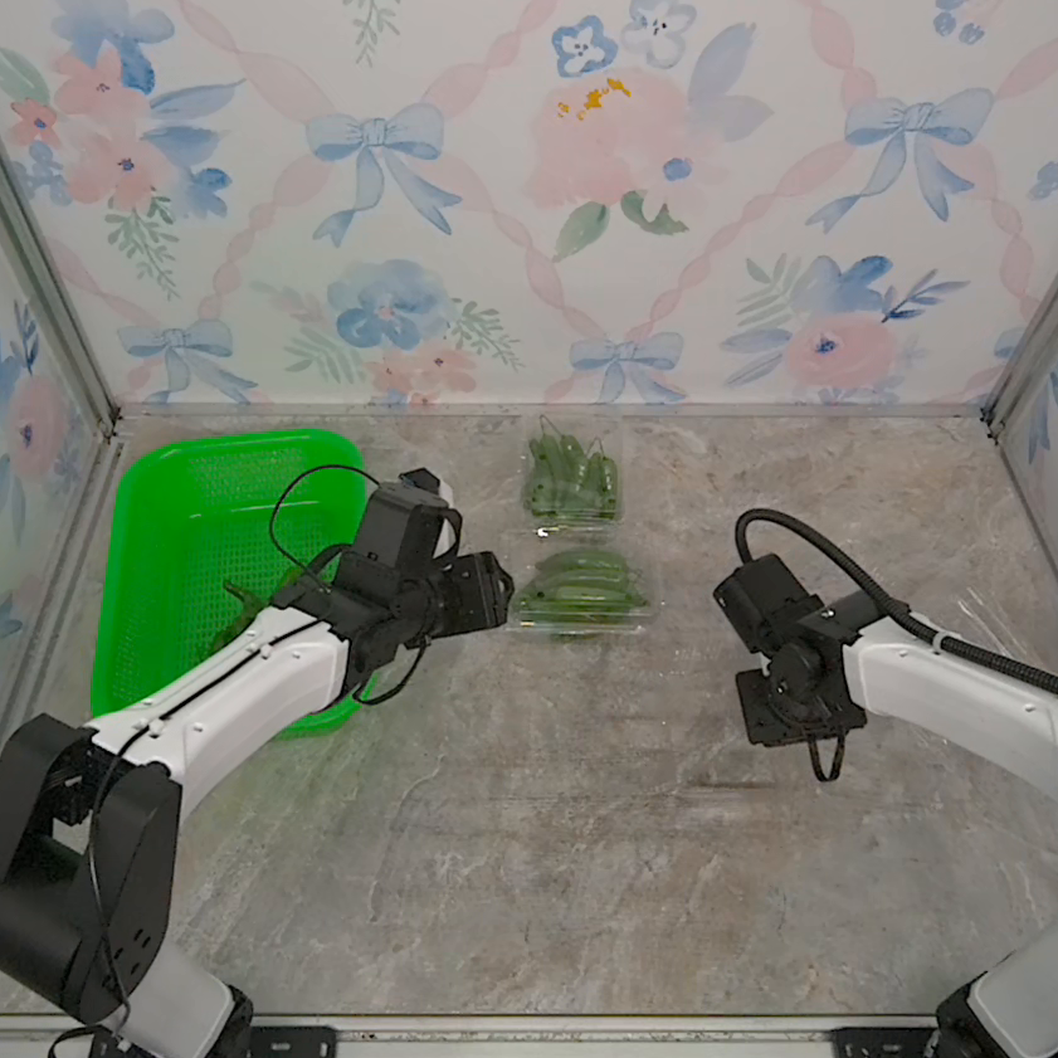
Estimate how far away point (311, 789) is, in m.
0.91
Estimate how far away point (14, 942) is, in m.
0.45
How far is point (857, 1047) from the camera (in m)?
0.77
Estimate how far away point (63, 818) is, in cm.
50.4
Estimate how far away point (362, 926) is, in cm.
83.4
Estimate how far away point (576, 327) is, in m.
1.17
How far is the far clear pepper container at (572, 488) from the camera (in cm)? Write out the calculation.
Real span ≈ 12.8 cm
Edges: (519, 477), (626, 499)
Apparent span = √((626 - 519)² + (499 - 477)²) = 109 px
Focal length ≈ 940 px
Distance from the camera = focal length · real span / apparent span = 940 · 12.8 / 109 = 110.4 cm
